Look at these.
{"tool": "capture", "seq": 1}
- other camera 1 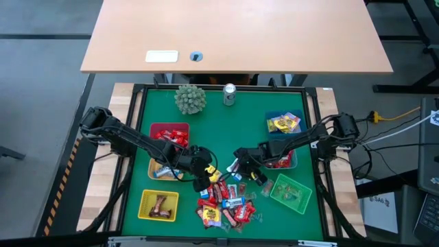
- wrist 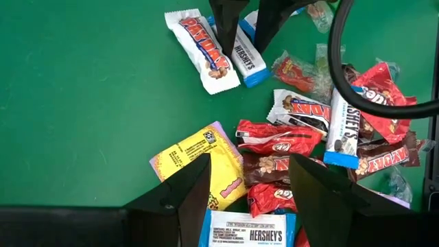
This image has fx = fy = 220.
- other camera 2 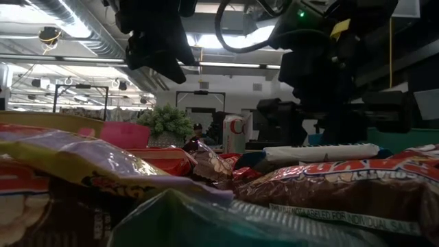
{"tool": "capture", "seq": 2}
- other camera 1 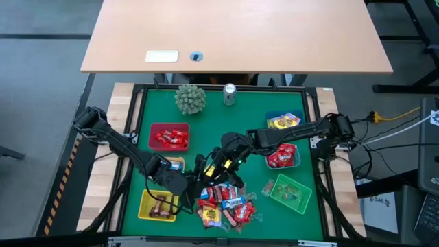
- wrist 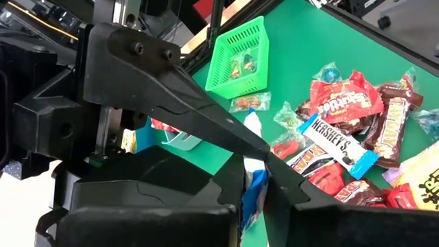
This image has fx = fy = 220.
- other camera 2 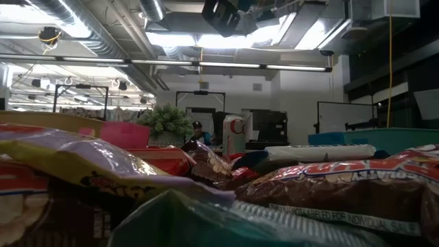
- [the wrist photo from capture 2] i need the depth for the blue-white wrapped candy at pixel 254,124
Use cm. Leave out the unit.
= 11.9
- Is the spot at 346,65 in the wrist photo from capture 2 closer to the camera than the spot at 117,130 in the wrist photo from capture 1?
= no
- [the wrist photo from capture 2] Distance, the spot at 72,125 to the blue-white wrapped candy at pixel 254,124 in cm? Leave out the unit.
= 8.8
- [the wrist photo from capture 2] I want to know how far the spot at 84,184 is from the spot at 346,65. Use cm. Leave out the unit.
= 36.4
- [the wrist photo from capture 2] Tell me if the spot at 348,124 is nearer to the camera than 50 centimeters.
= yes
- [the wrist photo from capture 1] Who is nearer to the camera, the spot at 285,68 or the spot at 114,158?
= spot at 114,158
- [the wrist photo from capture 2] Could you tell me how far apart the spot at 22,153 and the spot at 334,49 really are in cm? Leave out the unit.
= 40.5
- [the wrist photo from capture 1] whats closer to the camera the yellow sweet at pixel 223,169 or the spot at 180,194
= spot at 180,194
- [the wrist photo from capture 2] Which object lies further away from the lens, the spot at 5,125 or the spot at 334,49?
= spot at 334,49
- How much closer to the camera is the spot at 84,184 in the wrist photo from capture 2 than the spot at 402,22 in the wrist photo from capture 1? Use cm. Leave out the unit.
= 23.0
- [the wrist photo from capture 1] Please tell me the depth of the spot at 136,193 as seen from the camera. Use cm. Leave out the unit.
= 19.9
